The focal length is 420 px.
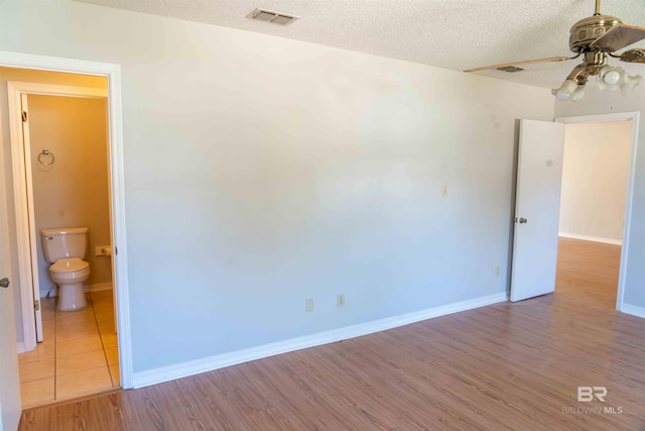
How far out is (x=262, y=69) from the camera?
3.06m

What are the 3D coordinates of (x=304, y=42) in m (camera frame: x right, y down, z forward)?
(-0.14, -1.33, 3.21)

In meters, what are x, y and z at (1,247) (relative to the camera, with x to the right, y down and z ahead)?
(-1.59, 0.16, 2.06)

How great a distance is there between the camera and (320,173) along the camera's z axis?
3.39 meters

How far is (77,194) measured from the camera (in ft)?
16.0

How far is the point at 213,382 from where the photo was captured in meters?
2.92

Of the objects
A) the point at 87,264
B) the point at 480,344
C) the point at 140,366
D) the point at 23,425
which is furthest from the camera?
the point at 87,264

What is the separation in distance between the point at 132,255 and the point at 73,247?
99.2 inches

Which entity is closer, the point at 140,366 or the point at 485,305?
the point at 140,366

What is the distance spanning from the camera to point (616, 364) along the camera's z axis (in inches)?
127

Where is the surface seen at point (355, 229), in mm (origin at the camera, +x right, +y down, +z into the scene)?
(287, 124, 3643)

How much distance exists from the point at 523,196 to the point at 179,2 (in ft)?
12.8

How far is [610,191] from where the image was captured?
820 cm

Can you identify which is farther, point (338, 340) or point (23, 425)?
point (338, 340)

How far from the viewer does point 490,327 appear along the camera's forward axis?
13.0ft

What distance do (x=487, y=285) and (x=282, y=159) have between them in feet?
9.40

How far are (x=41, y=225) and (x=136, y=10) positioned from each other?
327 centimetres

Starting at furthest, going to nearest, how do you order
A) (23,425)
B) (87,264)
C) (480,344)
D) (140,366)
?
(87,264) → (480,344) → (140,366) → (23,425)

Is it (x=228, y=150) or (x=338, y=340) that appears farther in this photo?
(x=338, y=340)

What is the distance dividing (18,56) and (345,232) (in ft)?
8.21

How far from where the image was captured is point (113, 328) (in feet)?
12.8

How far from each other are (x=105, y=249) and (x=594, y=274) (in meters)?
6.65

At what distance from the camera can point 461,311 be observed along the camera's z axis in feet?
14.4
